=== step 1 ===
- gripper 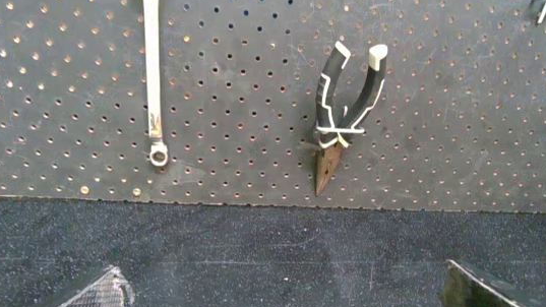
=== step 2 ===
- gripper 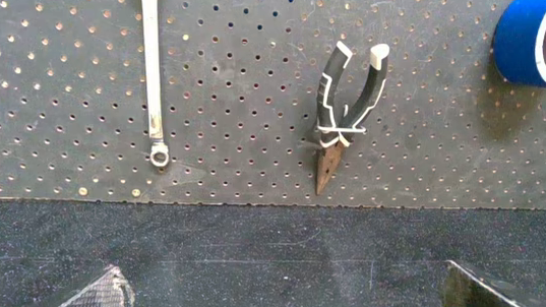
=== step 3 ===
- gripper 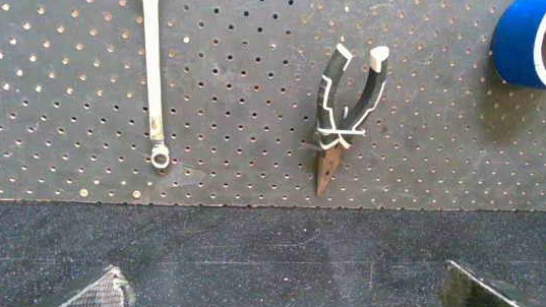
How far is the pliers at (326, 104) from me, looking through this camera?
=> around 11.6 in
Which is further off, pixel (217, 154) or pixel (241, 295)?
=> pixel (217, 154)
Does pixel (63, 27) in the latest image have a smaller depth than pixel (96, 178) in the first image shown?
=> yes
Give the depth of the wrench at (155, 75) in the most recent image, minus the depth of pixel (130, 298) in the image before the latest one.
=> 2.2 in
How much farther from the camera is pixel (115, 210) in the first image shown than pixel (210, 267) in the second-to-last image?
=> 2.2 in
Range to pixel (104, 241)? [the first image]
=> around 12.0 in
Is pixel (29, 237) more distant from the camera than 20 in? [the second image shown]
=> no
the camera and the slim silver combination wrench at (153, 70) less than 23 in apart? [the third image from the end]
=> yes
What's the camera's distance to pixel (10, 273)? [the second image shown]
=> around 10.4 in
